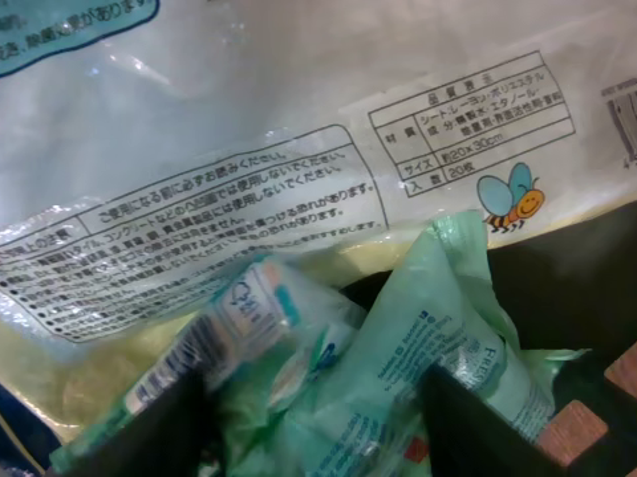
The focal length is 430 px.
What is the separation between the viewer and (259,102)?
8.5 cm

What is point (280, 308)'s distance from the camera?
0.267ft

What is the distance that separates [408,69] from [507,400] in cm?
7.4

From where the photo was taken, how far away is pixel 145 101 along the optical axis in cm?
8.3

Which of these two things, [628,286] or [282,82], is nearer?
[282,82]

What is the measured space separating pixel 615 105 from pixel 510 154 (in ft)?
0.093

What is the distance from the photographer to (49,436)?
105mm

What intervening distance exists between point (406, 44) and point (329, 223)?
0.129ft

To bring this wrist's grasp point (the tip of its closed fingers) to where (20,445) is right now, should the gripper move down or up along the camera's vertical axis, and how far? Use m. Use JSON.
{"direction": "down", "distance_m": 0.017}

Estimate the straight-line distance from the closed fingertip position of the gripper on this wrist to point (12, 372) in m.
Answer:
0.069

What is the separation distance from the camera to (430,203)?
0.089 metres

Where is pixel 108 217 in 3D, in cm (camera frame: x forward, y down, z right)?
(8.5, -0.4, -4.2)

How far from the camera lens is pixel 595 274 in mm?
130

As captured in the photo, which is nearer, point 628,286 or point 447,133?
point 447,133

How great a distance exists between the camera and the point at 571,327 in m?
0.133

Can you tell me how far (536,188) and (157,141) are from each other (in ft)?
0.261

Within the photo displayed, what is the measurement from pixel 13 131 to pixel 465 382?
10.1 centimetres

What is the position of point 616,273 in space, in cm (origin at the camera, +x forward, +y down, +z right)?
(13.0, 1.1, 9.1)

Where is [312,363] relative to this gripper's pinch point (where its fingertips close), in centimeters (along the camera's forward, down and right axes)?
(-1.4, -1.0, 0.0)

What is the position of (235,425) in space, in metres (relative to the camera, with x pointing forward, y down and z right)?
(0.084, 0.037, -0.016)

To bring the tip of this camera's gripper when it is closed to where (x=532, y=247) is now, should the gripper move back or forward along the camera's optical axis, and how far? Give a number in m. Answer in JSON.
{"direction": "forward", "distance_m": 0.035}

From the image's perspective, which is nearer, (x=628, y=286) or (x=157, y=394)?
(x=157, y=394)

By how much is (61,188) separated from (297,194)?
0.046 m

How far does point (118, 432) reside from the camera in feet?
0.222

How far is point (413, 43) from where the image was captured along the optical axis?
0.284 feet
